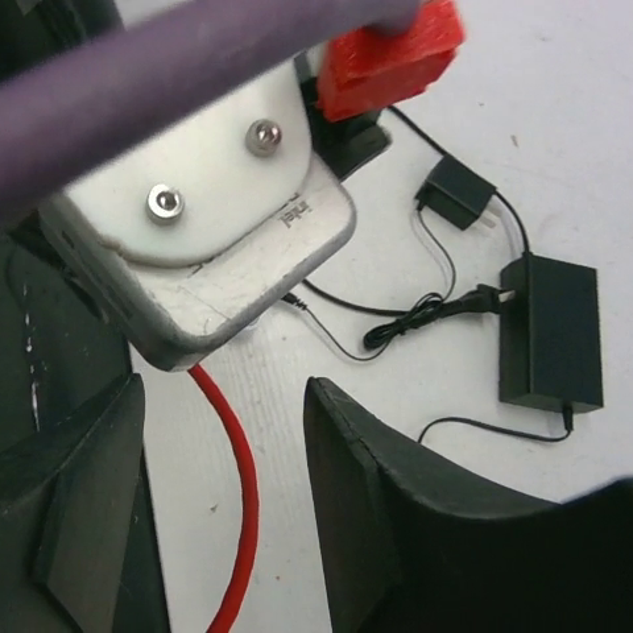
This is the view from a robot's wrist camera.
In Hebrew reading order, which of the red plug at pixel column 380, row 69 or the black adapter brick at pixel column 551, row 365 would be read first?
The black adapter brick
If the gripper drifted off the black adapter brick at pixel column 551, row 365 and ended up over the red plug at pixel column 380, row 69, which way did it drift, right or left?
Left
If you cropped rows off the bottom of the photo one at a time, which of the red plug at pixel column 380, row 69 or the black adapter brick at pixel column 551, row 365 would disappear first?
The black adapter brick
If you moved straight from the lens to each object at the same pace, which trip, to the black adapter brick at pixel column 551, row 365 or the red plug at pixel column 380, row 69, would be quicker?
The red plug
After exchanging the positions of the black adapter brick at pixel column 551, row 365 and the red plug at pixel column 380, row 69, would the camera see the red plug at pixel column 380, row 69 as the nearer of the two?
No
